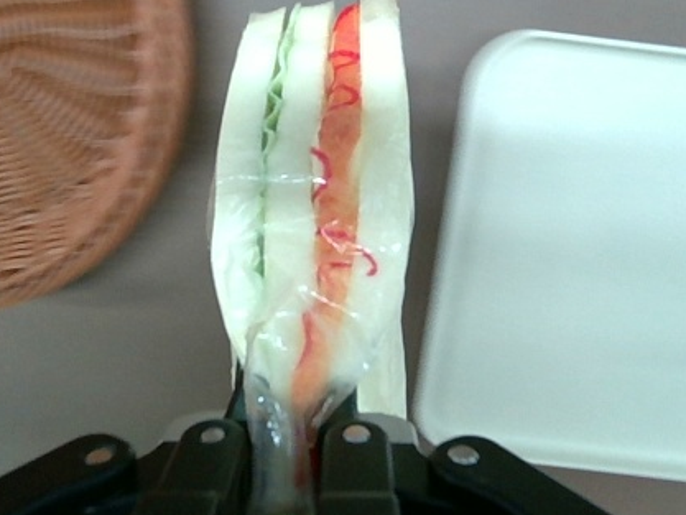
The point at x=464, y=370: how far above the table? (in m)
Its height is 0.000 metres.

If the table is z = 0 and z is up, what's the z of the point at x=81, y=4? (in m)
It's 0.015 metres up.

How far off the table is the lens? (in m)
It's 0.353 metres up.

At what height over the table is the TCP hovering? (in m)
I'd estimate 0.211 metres.

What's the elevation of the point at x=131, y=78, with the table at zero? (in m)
Its height is 0.016 metres.

